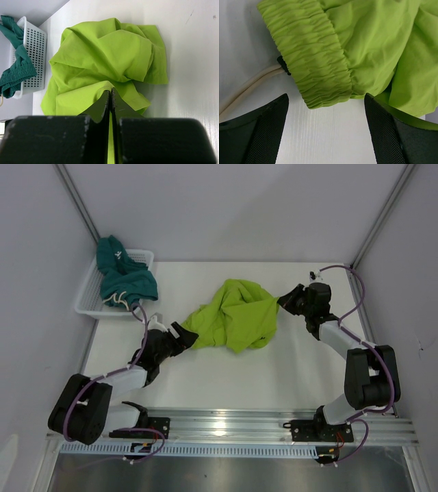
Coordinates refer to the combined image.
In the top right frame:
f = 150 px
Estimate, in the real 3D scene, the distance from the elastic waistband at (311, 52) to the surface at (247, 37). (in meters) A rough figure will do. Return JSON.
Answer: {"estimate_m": 0.07}
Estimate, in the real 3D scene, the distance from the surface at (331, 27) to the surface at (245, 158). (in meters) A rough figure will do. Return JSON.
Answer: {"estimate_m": 0.11}
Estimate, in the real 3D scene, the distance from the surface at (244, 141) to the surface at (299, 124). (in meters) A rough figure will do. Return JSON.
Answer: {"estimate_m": 0.11}
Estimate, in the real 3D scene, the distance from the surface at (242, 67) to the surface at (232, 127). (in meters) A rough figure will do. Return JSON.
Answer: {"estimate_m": 0.08}
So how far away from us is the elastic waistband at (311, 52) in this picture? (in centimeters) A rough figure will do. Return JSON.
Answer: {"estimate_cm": 12}
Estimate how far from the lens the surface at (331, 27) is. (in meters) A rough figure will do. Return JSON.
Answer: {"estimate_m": 0.12}
